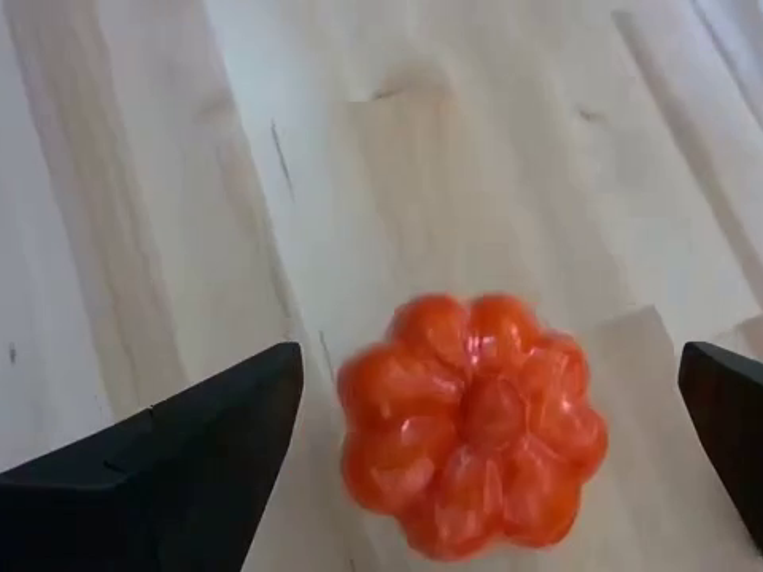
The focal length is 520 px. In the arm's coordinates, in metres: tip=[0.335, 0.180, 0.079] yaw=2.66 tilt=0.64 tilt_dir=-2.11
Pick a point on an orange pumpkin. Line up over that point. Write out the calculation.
Orange pumpkin: at (471, 417)
Going straight down, the gripper lands at: (489, 382)
Gap right in the picture ≈ -0.005 m
Gap up in the picture ≈ -0.008 m
Picture right, in the arm's axes = (cos(yaw), sin(yaw)) = (cos(2.66), sin(2.66)) = (-0.886, 0.463)
Picture up, in the arm's axes = (-sin(yaw), cos(yaw)) = (-0.463, -0.886)
Move = gap right × picture right + gap up × picture up = -0.005 × (-0.886, 0.463) + (-0.008) × (-0.463, -0.886) = (0.008, 0.005) m
Target = tip + move = (0.335, 0.180) + (0.008, 0.005) = (0.343, 0.185) m
Length of the move = √(0.008² + 0.005²) = 0.009 m
Lined up before the move (within 0.02 m)? 0.009 < 0.02, so yes
